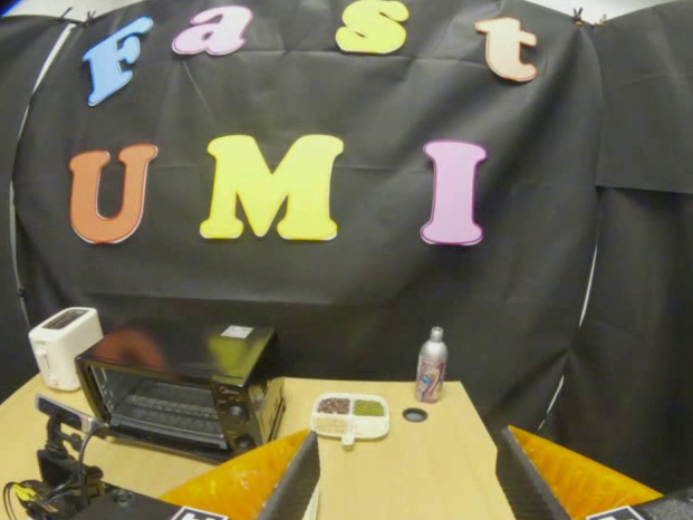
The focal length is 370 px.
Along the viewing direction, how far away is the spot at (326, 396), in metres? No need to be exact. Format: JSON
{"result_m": 0.73}
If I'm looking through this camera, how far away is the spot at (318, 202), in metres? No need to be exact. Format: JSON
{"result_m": 0.87}
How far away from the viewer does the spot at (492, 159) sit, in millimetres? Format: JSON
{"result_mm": 824}
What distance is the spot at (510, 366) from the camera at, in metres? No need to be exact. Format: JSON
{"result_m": 0.89}
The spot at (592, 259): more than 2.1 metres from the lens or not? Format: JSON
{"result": false}
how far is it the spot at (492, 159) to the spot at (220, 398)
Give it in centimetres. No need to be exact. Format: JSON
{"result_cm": 84}
